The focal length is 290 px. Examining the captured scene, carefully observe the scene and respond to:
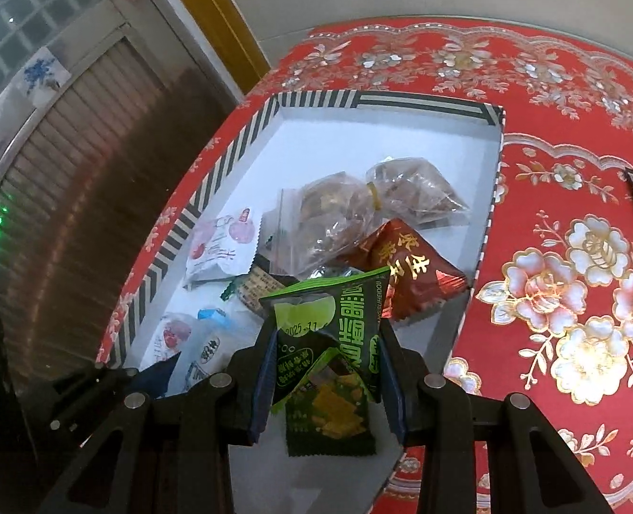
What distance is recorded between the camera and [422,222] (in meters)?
0.17

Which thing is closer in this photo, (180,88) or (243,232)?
(243,232)

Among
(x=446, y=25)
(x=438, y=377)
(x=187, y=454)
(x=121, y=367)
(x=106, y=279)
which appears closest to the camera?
(x=187, y=454)

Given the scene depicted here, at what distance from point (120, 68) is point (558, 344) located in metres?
0.65

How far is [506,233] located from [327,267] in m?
0.12

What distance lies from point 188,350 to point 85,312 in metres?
0.41

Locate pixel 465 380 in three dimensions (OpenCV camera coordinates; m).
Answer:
(0.083, 0.069, 0.137)

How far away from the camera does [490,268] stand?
0.521 feet

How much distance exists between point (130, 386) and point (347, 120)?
27.4 cm

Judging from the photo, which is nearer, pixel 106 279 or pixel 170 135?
pixel 106 279

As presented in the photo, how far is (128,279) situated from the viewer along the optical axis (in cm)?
28.0

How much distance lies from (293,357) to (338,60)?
1.262 ft

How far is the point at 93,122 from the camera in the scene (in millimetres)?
339

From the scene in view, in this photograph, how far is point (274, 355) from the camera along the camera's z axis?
0.331 feet

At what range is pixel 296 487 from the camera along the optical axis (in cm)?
13.6

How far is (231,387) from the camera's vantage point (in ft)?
0.24

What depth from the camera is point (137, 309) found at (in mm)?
212

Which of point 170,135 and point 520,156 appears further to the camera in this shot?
point 170,135

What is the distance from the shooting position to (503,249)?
6.32 inches

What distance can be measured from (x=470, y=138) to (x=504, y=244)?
97 millimetres

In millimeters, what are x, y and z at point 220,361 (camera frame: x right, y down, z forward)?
(-52, 57, 147)

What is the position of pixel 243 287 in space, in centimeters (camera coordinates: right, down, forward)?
(-4.7, 2.0, 18.1)

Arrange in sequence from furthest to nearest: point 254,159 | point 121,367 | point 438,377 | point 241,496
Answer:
1. point 254,159
2. point 121,367
3. point 241,496
4. point 438,377
